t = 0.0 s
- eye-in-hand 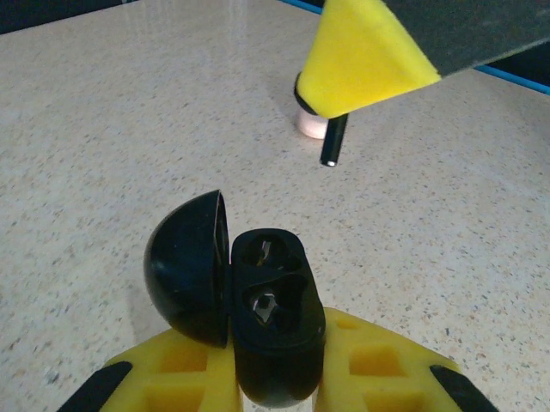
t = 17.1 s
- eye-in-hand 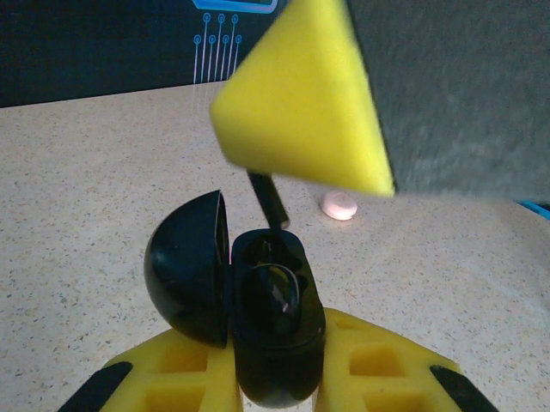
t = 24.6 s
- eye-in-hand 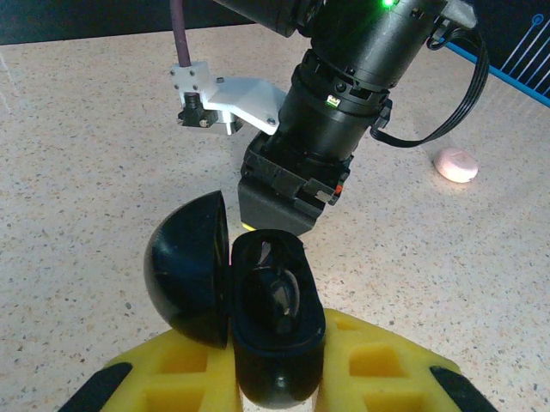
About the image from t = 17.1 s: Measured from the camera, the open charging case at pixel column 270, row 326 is 6.5 cm away.
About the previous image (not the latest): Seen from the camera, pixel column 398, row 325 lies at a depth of 32.1 cm.
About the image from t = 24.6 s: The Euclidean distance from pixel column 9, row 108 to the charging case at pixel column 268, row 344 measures 41.3 cm.
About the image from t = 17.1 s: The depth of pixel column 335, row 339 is 6.9 cm.
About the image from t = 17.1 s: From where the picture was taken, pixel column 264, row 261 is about 9.0 cm away.
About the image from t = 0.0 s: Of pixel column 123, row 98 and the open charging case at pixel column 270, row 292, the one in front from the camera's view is the open charging case at pixel column 270, row 292.
